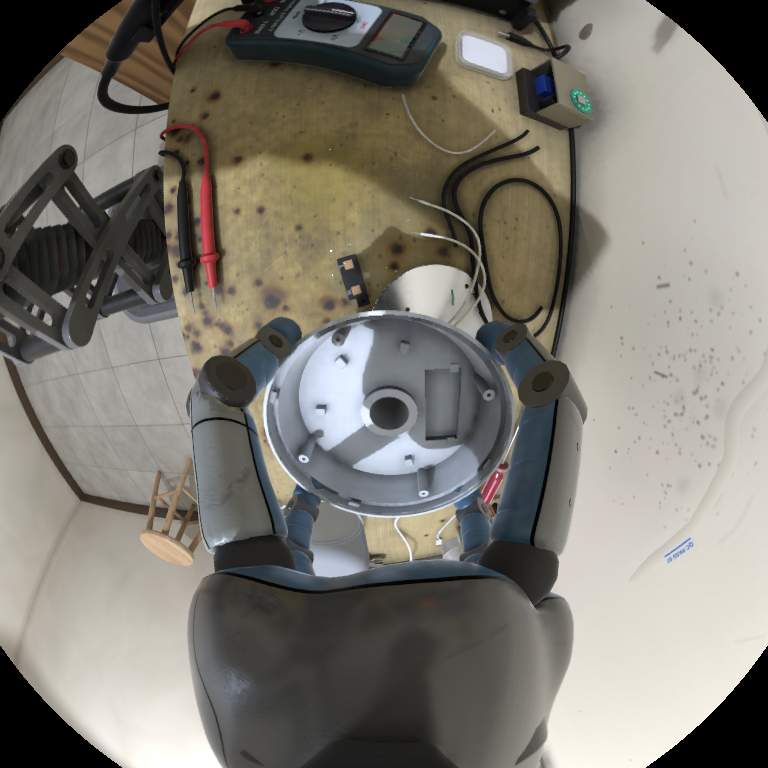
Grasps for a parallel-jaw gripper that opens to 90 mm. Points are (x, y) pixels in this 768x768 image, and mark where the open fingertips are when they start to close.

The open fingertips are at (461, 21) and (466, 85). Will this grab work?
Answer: Yes

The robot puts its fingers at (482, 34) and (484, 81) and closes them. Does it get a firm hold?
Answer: Yes

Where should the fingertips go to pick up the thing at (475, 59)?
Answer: [[478, 86], [481, 29]]

